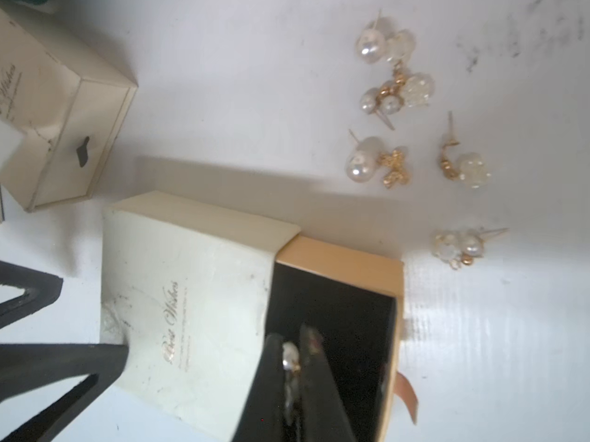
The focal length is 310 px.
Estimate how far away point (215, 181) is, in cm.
16.8
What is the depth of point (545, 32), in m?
0.118
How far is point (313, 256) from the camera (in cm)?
13.2
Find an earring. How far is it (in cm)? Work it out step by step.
Location: (457, 248)
Edges: (469, 230), (471, 264)
Apparent size = √((471 - 469)² + (264 - 230)²) = 34 px
Actual size ≈ 1.4 cm
Depth = focal length · actual size / apparent size = 310 · 1.4 / 34 = 12.8 cm
